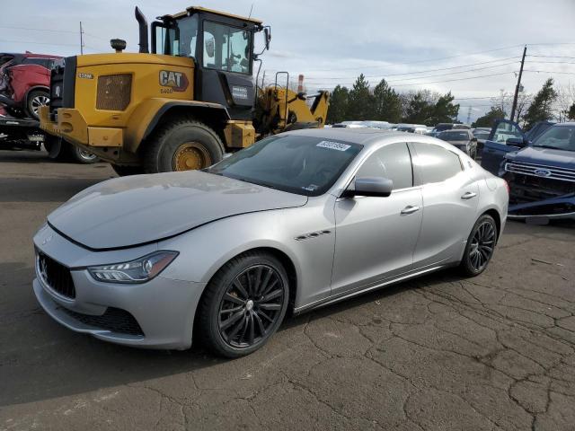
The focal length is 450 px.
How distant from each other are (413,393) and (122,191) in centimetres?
250

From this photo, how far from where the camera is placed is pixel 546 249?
626 centimetres

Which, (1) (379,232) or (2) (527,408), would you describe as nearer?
(2) (527,408)

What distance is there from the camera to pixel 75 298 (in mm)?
2680

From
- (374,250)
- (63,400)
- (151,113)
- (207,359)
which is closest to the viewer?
(63,400)

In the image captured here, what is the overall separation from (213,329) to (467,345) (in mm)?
1937

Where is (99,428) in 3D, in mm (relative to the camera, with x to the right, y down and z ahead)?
(-959, 1087, 2312)

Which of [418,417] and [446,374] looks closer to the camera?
[418,417]

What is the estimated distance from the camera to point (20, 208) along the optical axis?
6.64 metres

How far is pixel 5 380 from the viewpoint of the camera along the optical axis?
262cm

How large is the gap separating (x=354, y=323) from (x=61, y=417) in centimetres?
214

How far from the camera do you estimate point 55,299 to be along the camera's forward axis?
2832 millimetres

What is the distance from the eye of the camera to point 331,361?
3066 millimetres

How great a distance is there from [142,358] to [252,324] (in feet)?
2.44

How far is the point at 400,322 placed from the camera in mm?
3717

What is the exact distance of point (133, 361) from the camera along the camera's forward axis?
2.90m

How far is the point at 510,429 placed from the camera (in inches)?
99.0

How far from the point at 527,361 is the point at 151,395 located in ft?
8.47

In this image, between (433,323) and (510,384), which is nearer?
(510,384)

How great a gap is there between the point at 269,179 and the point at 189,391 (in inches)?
69.9

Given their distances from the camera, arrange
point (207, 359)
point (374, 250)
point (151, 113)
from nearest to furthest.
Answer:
point (207, 359) → point (374, 250) → point (151, 113)

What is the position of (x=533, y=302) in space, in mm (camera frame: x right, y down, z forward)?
(2353, 830, 4348)

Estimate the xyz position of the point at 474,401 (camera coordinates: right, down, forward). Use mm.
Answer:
(1129, 1124, 2736)
